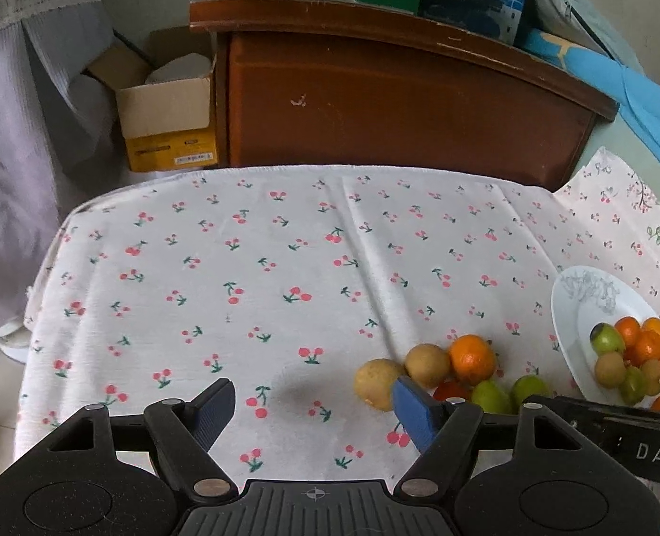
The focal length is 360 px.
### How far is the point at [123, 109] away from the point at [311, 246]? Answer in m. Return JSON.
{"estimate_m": 0.332}

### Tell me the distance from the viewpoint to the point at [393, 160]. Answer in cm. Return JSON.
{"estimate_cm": 36.8}

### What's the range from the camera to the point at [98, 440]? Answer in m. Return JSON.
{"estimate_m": 0.063}

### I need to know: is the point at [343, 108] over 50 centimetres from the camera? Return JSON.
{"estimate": false}

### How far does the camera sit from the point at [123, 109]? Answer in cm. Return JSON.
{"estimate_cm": 36.9}

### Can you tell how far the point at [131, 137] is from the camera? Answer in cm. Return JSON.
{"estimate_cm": 39.8}

